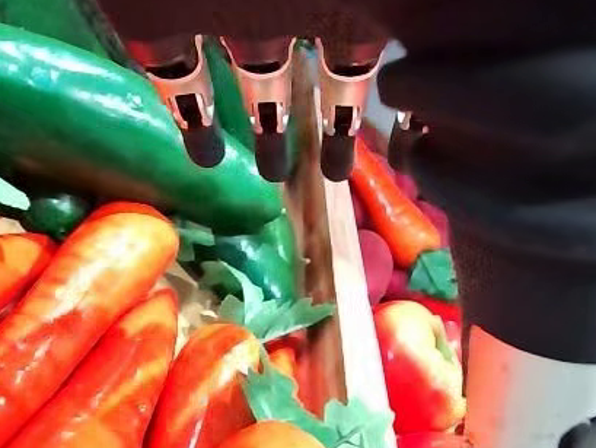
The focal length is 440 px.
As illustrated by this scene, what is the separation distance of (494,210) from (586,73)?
18 millimetres

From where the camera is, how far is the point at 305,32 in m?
0.082

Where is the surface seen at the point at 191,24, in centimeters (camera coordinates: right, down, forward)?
(-1.8, -3.4, 8.4)

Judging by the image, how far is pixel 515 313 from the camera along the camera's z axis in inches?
2.54

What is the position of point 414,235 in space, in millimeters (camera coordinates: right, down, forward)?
(97, 10, 365)

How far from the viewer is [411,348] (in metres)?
0.240

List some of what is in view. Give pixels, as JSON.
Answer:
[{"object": "long green pepper", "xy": [28, 101]}]

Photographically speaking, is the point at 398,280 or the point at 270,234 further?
the point at 398,280

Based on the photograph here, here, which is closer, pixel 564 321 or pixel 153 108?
pixel 564 321

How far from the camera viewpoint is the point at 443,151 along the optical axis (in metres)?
0.062

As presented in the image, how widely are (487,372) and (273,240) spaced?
18.6 cm

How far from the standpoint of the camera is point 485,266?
6.5 centimetres

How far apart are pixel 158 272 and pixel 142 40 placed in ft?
0.422

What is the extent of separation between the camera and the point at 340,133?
158 millimetres

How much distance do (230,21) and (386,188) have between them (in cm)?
32.0

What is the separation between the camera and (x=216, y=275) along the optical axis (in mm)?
236

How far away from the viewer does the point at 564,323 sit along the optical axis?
6.1cm

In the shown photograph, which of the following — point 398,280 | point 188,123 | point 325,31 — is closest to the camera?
point 325,31
